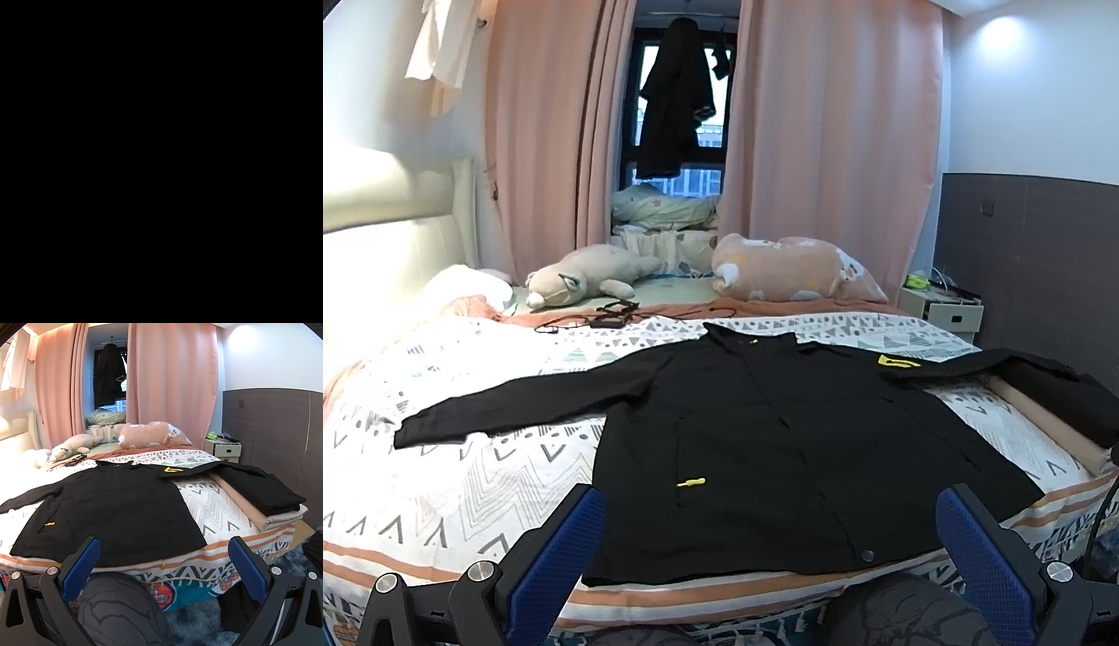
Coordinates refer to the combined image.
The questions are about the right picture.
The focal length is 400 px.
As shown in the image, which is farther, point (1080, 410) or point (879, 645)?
point (1080, 410)

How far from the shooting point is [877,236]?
6.466 feet

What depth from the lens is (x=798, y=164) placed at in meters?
1.851

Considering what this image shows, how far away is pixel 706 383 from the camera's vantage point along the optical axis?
0.715m

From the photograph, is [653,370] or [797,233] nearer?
[653,370]

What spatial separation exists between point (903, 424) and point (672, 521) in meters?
0.383

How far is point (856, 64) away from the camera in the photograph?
1662mm

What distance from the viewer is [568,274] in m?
1.389

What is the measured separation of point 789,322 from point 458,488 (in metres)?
0.938

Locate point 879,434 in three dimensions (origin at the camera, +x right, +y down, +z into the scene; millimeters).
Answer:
(228, 159, 524)

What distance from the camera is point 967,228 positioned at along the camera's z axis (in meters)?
1.892

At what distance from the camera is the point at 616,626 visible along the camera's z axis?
0.283 metres

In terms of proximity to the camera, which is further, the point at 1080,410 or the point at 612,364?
the point at 612,364

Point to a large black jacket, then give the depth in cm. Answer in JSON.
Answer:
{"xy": [766, 438], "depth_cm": 52.7}

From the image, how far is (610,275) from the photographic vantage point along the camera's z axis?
5.043ft

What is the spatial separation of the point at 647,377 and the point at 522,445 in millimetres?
273

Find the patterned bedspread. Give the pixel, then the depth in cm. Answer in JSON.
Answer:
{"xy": [444, 489], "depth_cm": 37.7}

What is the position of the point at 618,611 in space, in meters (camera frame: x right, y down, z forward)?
(-0.103, 0.257, 0.282)

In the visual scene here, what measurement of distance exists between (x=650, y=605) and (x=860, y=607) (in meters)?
0.203
